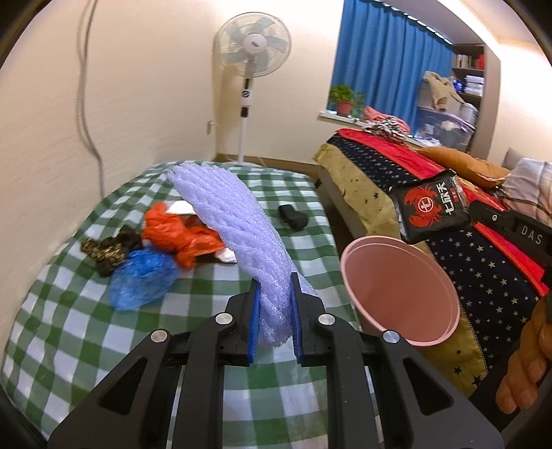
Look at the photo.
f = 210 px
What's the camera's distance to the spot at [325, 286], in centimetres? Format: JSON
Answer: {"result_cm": 26.3}
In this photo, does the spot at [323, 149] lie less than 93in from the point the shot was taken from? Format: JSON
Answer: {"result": true}
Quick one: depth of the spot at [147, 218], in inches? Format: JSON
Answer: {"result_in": 9.6}
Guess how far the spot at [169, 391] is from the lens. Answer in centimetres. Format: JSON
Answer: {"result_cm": 4.8}
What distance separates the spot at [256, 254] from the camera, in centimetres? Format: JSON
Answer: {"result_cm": 11.5}
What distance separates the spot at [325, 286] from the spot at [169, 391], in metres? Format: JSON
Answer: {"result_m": 0.239}
